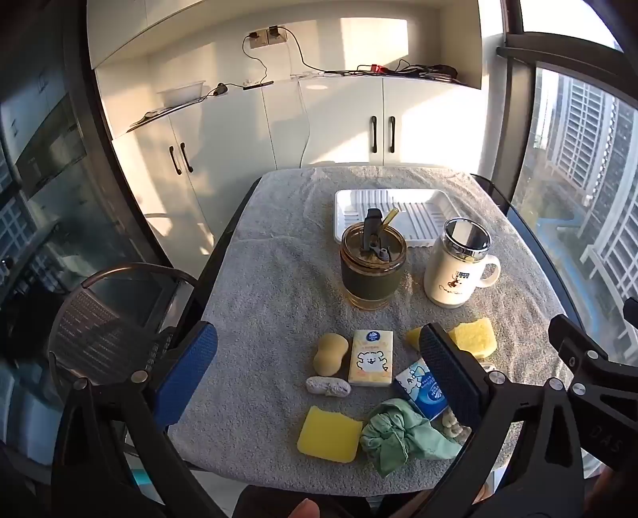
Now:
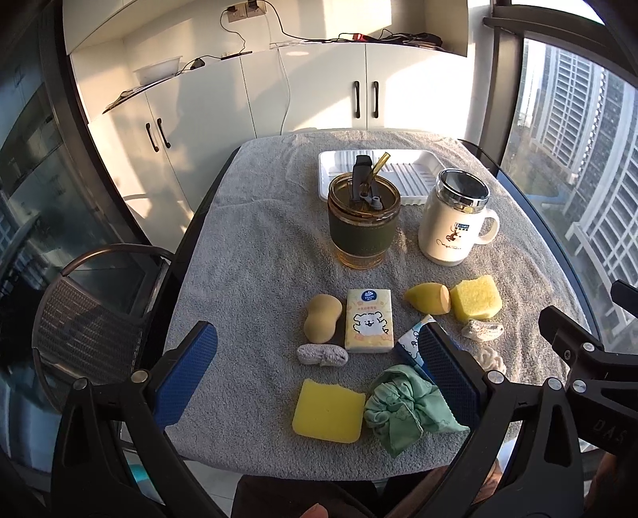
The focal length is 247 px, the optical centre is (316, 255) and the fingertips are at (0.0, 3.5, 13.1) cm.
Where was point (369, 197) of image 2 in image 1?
[377, 247]
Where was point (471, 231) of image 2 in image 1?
[471, 278]
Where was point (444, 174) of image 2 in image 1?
[449, 225]
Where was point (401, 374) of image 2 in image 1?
[395, 407]
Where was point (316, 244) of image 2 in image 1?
[329, 285]
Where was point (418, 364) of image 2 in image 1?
[411, 399]
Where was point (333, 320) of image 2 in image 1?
[339, 357]
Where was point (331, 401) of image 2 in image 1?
[332, 426]
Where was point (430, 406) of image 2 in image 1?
[418, 436]
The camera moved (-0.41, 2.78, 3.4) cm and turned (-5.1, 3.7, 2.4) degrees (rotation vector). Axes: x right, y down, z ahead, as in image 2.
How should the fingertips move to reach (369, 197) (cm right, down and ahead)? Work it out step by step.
In image 1: (377, 247)
Lens distortion: too large to triangulate
Estimated depth ≈ 27.8 cm
Right of the camera ≈ 6.1 cm
Down from the camera ≈ -6.8 cm
From the fingertips = (right, down, depth) − fingertips = (6.1, -6.8, 27.8) − (0.0, 3.5, 13.1) = (6.1, -10.3, 14.7) cm
Between the fingers? no
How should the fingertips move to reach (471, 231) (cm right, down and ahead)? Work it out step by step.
In image 1: (471, 278)
Lens distortion: noticeable, but triangulation still works here
Corrected for the turn = (471, 278) rotated by (5.1, -3.7, -2.4) degrees = (450, 250)
Parallax in x = 450 − 471 = -21 px
Pixels from centre = 450 − 316 = 134 px
Depth = (focal length × move right − pixels from centre × move ahead) ÷ parallax = (247 × (-0.41) − 134 × 3.4) ÷ (-21) = (-101.27 − 455.6) ÷ (-21) = -556.87 ÷ (-21) = 26.5 cm
Right of the camera ≈ 19.5 cm
Down from the camera ≈ -3.0 cm
From the fingertips = (right, down, depth) − fingertips = (19.5, -3.0, 26.5) − (0.0, 3.5, 13.1) = (19.5, -6.5, 13.4) cm
Between the fingers? no
